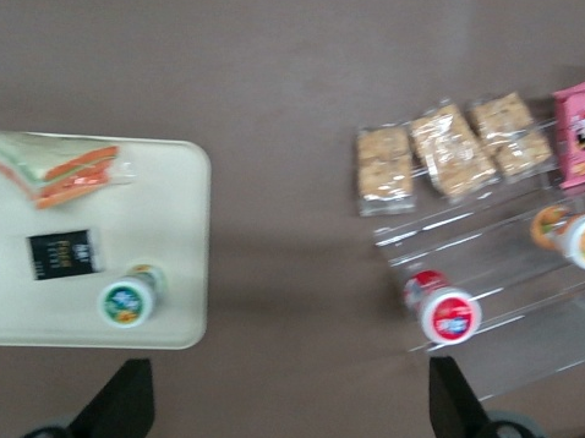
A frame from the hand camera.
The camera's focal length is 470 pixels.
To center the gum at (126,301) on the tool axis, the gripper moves 20.8 centimeters to the left and 10.3 centimeters down.
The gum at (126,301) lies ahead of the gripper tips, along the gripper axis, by 34.7 centimeters.
